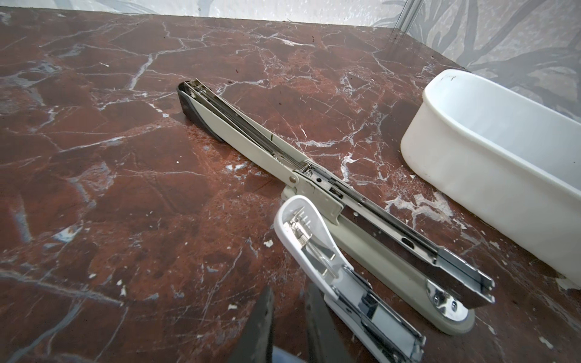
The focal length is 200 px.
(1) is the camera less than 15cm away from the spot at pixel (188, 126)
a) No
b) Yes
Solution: a
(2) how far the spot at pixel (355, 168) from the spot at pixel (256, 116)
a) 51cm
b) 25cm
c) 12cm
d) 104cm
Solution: c
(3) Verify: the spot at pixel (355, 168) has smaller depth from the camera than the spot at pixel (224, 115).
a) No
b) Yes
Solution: a
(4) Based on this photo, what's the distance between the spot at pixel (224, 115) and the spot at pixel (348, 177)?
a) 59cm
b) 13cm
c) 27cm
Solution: b
